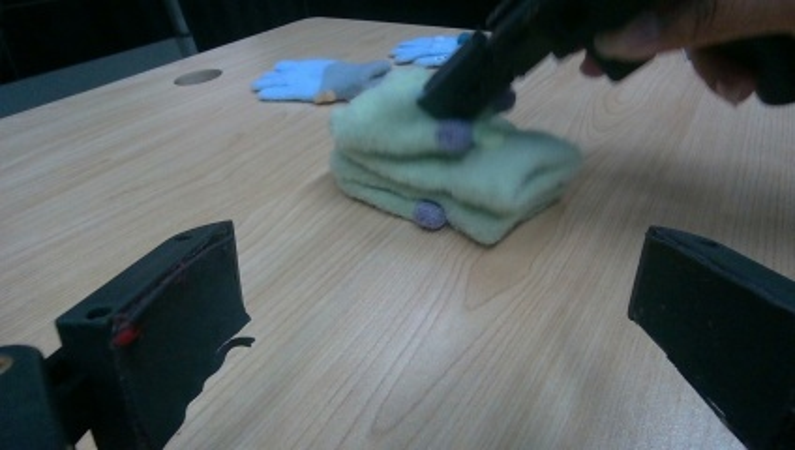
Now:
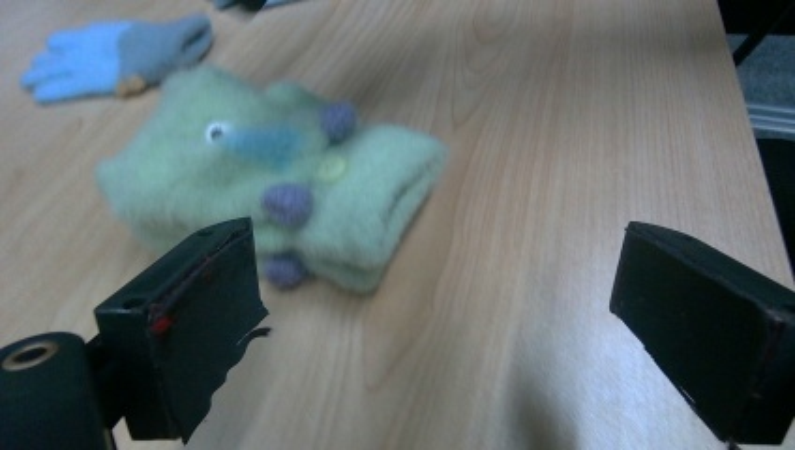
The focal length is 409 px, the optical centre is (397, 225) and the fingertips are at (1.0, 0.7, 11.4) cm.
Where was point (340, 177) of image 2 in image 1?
[495, 144]
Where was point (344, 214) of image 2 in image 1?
[494, 167]
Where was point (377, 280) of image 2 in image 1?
[499, 238]
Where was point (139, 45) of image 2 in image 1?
[338, 74]
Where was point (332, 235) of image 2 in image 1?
[480, 179]
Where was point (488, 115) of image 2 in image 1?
[605, 158]
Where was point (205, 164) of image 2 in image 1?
[400, 107]
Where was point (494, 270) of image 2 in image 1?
[588, 257]
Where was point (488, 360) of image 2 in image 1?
[570, 312]
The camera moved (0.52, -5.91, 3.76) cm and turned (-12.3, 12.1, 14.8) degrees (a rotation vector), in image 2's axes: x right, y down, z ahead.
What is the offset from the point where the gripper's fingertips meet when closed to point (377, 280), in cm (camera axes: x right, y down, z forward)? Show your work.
Same point in image 1: (499, 238)
Lens distortion: small
Corrected for the turn = (499, 238) rotated by (12.3, -12.1, -14.8) degrees = (401, 135)
Disparity in y = 135 − 280 = -145 px
Pixels from centre = 135 − 225 = -90 px
Depth = (focal length × move down − pixels from centre × move ahead) / disparity = (409 × (-5.91) − (-90) × 3.76) / (-145) = (-2417.19 − (-338.4)) / (-145) = -2078.79 / (-145) = 14.3 cm
Right of the camera = (x − centre x) × depth / focal length = (377 − 397) × 14.3 / 409 = -0.7 cm
Down from the camera = (y − centre y) × depth / focal length = (280 − 225) × 14.3 / 409 = 1.9 cm
From the fingertips = (right, down, depth) − fingertips = (-0.7, 1.9, 14.3) − (1.0, 0.7, 11.4) = (-1.7, 1.2, 2.9) cm
Between the fingers? no
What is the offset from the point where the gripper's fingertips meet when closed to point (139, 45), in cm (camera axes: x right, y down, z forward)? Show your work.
Same point in image 1: (338, 74)
Lens distortion: small
Corrected for the turn = (338, 74) rotated by (12.3, -12.1, -14.8) degrees = (177, -14)
Disparity in y = -14 − 45 = -59 px
Pixels from centre = -14 − 225 = -239 px
Depth = (focal length × move down − pixels from centre × move ahead) / disparity = (409 × (-5.91) − (-239) × 3.76) / (-59) = (-2417.19 − (-898.64)) / (-59) = -1518.55 / (-59) = 25.7 cm
Right of the camera ≈ -16.4 cm
Down from the camera ≈ -11.5 cm
From the fingertips = (right, down, depth) − fingertips = (-16.4, -11.5, 25.7) − (1.0, 0.7, 11.4) = (-17.4, -12.2, 14.3) cm
Between the fingers? no
